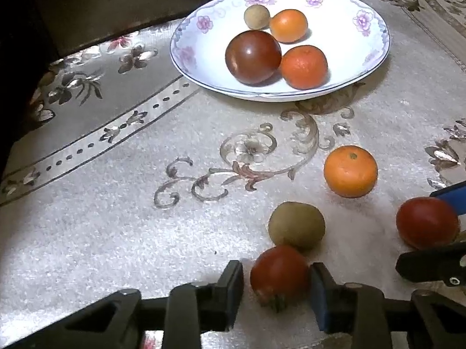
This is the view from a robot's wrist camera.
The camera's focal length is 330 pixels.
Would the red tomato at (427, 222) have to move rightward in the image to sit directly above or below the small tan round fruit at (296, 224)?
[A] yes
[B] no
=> B
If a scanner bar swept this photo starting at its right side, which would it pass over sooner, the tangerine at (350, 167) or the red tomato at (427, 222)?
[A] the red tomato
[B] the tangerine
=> A
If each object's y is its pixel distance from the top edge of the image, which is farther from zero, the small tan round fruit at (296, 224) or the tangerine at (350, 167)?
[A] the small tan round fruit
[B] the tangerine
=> A
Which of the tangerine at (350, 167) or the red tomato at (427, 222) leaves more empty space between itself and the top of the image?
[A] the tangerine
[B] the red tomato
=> B
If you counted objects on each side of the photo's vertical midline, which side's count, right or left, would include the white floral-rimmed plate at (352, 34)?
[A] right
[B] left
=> A
